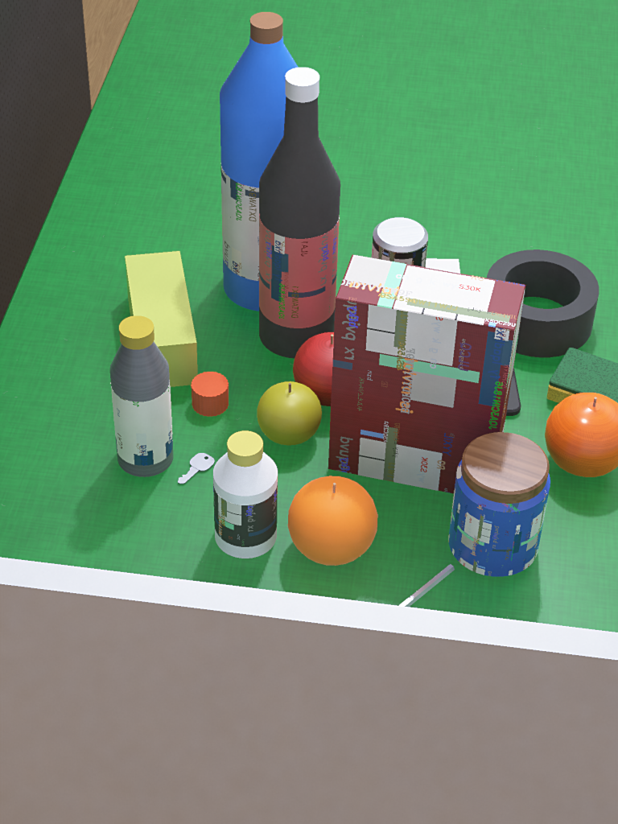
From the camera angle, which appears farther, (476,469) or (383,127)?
(383,127)

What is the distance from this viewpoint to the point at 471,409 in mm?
1389

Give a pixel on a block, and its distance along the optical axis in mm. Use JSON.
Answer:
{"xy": [166, 309], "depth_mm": 1561}

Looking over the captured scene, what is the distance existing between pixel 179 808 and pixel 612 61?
125.2 cm

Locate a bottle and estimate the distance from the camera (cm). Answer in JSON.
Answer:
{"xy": [141, 401], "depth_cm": 140.7}

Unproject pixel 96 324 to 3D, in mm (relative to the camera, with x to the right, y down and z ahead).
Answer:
(-215, -89, 1625)

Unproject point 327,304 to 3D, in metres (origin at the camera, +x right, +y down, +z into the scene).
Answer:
(0.018, -0.105, 1.564)

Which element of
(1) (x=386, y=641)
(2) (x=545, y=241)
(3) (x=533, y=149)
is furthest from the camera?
(3) (x=533, y=149)

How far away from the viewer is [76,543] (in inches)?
55.64

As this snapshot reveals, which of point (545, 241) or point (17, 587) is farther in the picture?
point (545, 241)

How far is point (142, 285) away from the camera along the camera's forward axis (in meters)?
1.59

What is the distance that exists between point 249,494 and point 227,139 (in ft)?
1.22

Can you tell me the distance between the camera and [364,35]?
204.0 centimetres

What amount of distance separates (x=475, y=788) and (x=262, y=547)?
42.4 cm

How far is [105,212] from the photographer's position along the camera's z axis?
1.76 meters

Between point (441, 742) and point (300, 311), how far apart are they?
0.64 m

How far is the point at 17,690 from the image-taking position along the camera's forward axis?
40.10 inches

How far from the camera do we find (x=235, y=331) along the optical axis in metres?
1.62

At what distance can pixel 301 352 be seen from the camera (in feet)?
4.98
